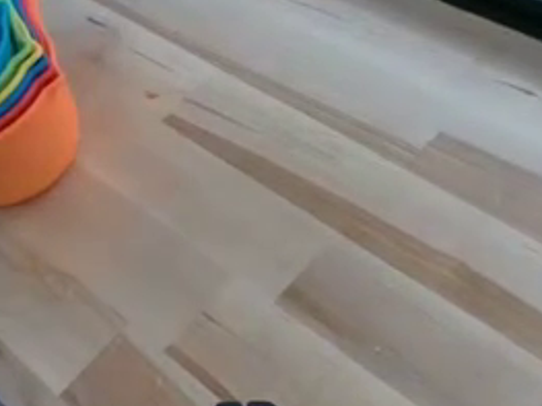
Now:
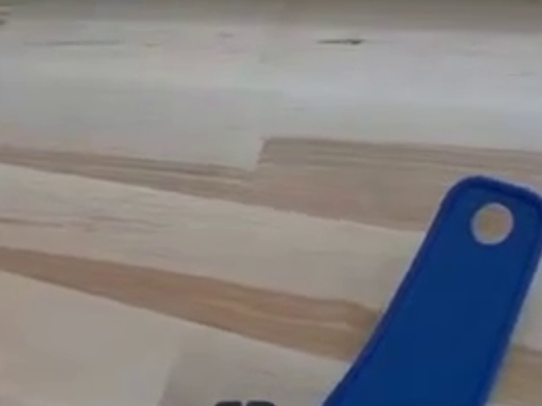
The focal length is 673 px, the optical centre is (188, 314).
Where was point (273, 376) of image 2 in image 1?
[387, 289]
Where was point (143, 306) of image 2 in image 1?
[304, 209]
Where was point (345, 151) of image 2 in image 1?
[493, 162]
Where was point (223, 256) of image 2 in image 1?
[378, 198]
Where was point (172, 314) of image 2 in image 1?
[325, 222]
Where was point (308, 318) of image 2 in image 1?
[426, 260]
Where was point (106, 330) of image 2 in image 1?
[270, 216]
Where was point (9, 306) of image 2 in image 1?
[197, 172]
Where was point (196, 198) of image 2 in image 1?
[371, 153]
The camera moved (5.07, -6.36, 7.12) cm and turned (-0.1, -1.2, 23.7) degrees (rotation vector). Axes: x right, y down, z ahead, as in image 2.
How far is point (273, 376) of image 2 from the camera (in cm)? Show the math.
Same point in image 1: (387, 289)
Lens distortion: small
With the camera's turn undone = (387, 289) rotated by (0.1, 1.2, -23.7) degrees = (375, 206)
Shift in y = 206 - 376 = -170 px
Pixels from centre = 206 - 314 = -108 px
Depth = (focal length * move down - pixels from centre * move ahead) / shift = (673 * (-6.36) - (-108) * 7.12) / (-170) = (-4280.28 - (-768.96)) / (-170) = -3511.32 / (-170) = 20.7 cm
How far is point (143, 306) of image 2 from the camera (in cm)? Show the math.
Same point in image 1: (304, 209)
Lens distortion: small
With the camera's turn undone = (304, 209) rotated by (0.1, 1.2, -23.7) degrees = (266, 167)
Shift in y = 167 - 306 = -139 px
Pixels from centre = 167 - 314 = -147 px
Depth = (focal length * move down - pixels from centre * move ahead) / shift = (673 * (-6.36) - (-147) * 7.12) / (-139) = (-4280.28 - (-1046.64)) / (-139) = -3233.64 / (-139) = 23.3 cm
